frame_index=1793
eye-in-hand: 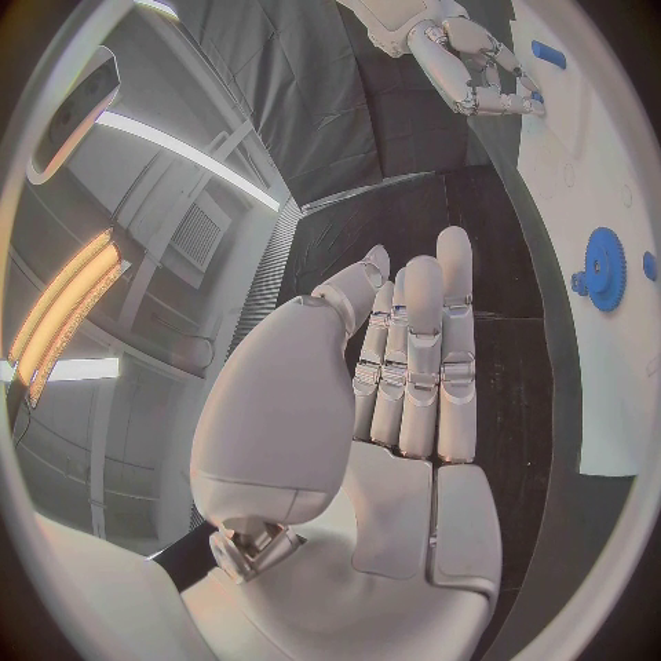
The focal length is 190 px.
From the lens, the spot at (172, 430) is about 100.0 centimetres away.
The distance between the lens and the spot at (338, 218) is 104.4 centimetres.
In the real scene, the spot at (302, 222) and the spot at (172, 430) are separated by 153.7 centimetres, point to point.
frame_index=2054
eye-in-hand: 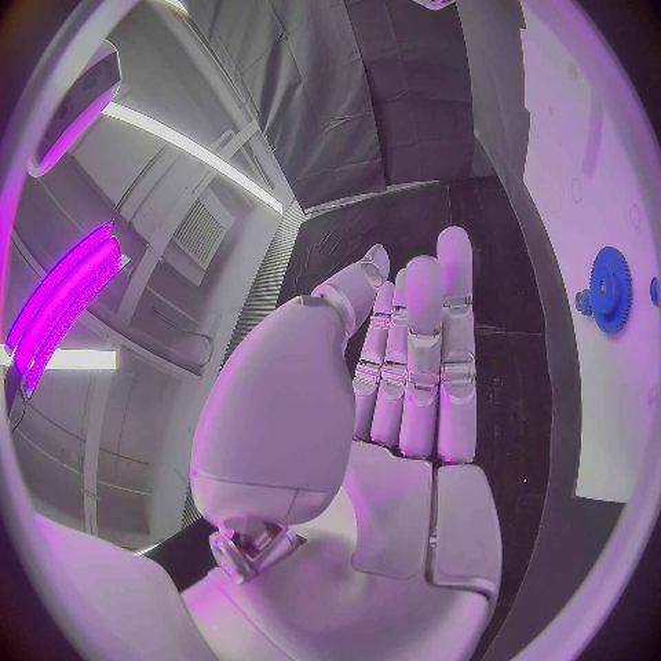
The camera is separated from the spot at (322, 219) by 113.4 centimetres.
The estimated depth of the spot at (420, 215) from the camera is 84.1 centimetres.
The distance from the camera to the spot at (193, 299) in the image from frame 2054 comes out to 123.9 centimetres.
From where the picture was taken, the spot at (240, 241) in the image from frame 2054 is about 154.4 centimetres away.
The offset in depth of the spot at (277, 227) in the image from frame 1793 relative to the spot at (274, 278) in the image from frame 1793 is 21.6 centimetres.
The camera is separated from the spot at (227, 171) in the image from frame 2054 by 100.9 centimetres.
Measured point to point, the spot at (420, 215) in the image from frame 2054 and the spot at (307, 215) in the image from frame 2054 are 76.4 centimetres apart.
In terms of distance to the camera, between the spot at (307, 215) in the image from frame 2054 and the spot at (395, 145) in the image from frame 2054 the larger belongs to the spot at (307, 215) in the image from frame 2054.
